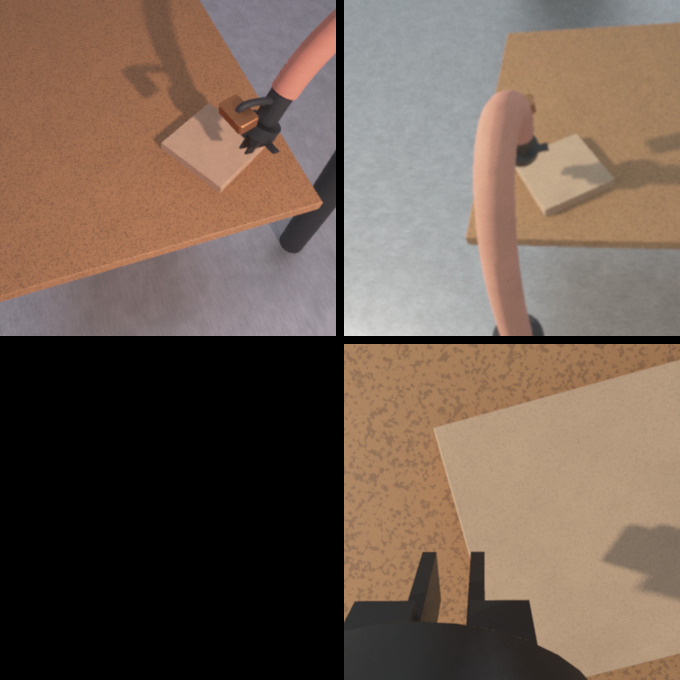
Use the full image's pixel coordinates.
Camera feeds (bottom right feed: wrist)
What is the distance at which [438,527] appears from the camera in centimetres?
18.5

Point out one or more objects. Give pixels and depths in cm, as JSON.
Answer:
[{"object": "box", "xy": [597, 512], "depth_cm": 16.8}]

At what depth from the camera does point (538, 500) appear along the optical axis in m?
0.164

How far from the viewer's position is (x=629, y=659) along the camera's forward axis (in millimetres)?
178

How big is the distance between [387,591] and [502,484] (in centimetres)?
10.6

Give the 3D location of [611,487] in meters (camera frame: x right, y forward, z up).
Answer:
(0.056, 0.167, 0.014)

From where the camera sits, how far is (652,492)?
0.169 m

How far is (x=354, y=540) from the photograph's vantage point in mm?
181

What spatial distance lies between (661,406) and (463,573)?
0.503 ft

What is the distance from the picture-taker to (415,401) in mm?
176

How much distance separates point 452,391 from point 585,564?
0.435ft

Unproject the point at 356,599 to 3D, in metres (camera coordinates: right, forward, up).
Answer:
(-0.104, 0.185, -0.059)

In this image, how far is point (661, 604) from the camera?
17.6cm

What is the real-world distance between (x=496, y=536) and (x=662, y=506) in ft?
0.316

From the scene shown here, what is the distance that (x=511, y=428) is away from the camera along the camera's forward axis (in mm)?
159
